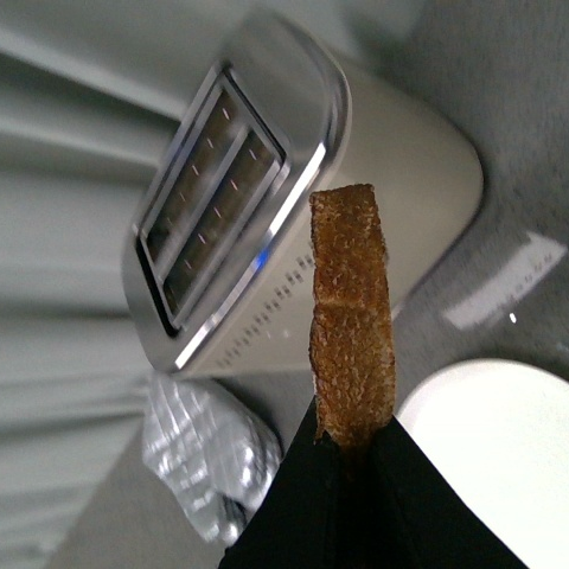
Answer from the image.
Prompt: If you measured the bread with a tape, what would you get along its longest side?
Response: I'd say 5.0 cm.

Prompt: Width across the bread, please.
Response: 1.4 cm

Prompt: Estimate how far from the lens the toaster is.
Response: Approximately 26.1 cm.

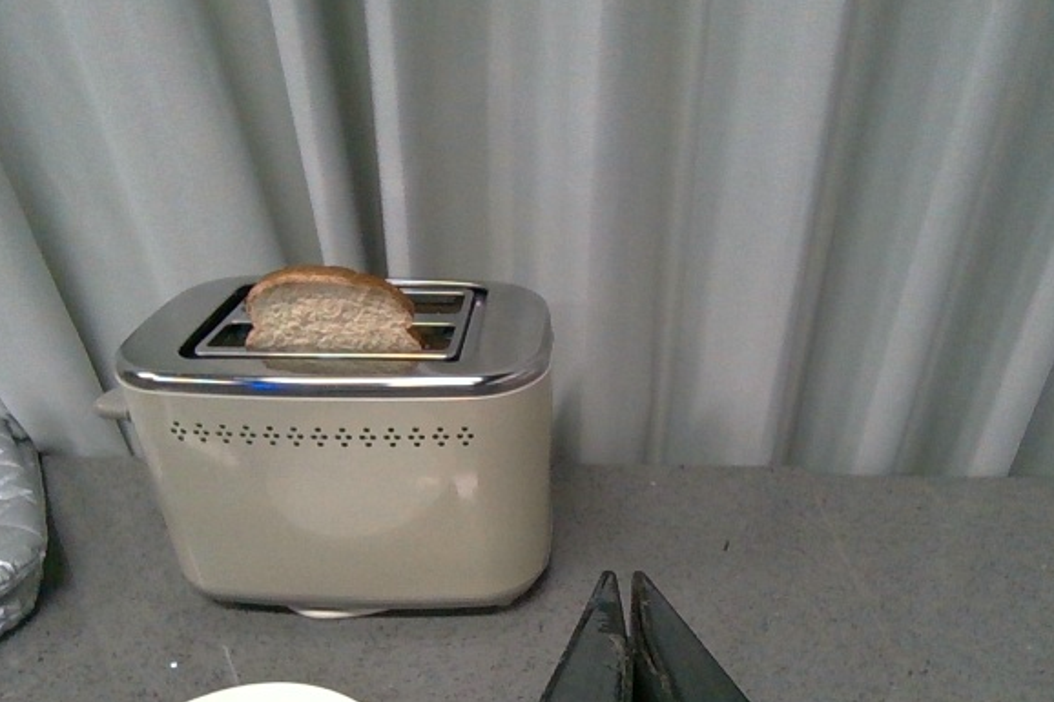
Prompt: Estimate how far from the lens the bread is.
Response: Approximately 39.8 cm.

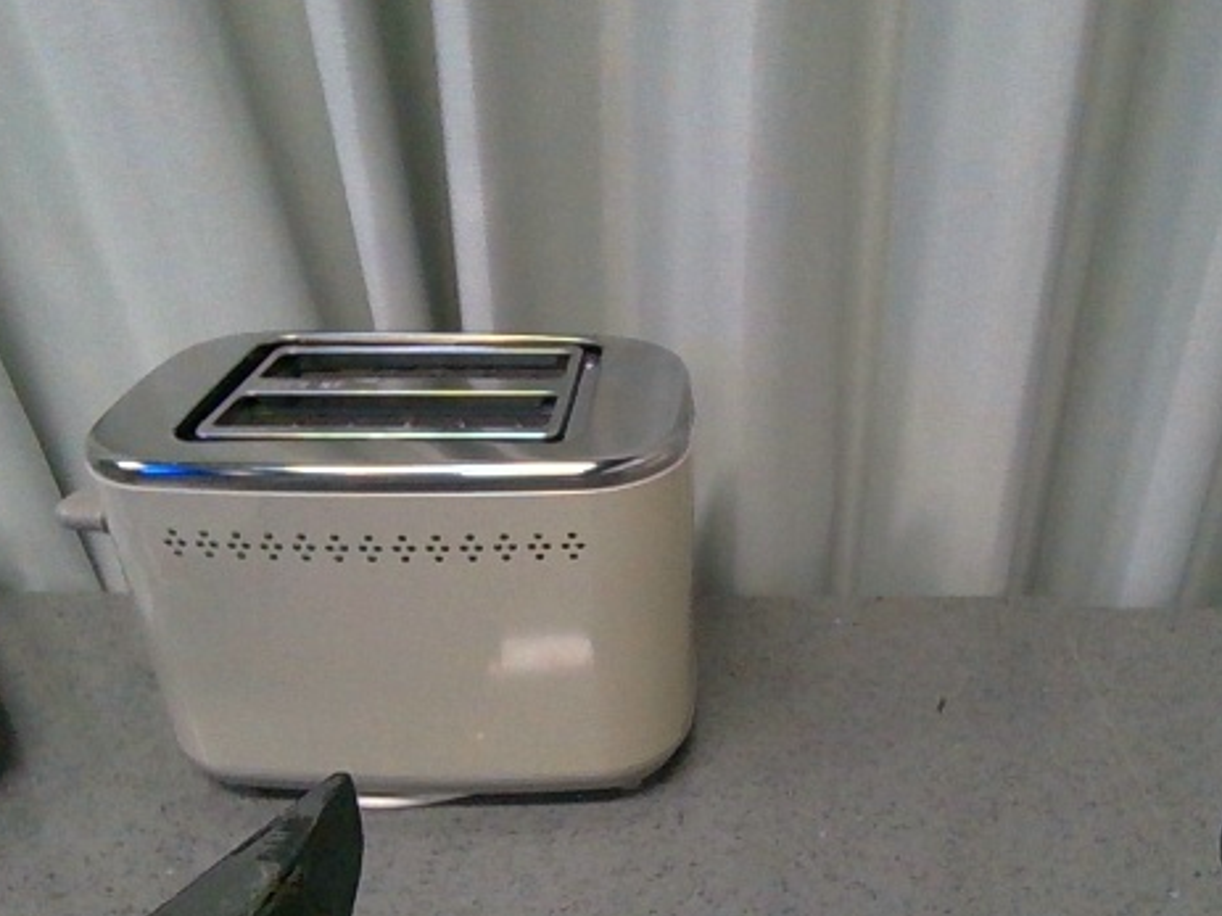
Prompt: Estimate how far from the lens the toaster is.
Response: Approximately 41.4 cm.

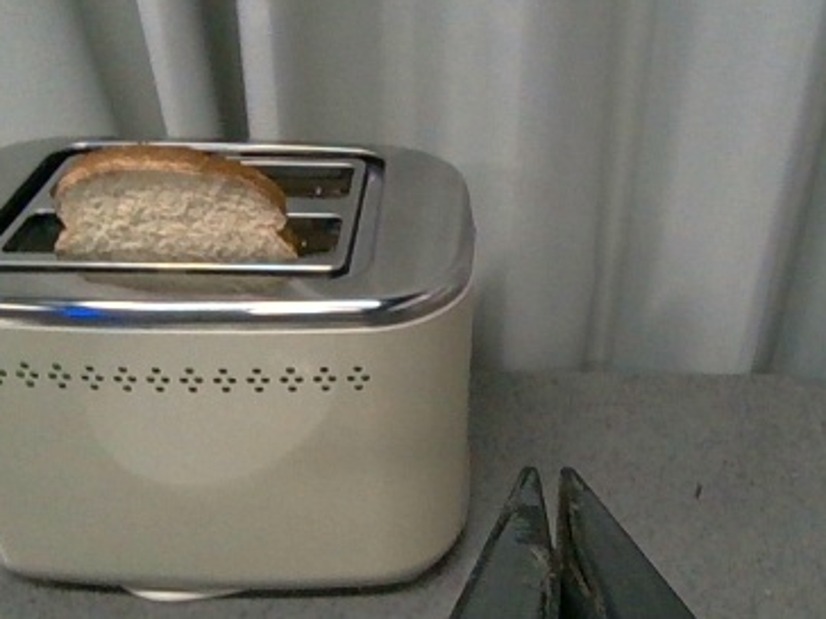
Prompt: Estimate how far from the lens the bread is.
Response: Approximately 36.0 cm.

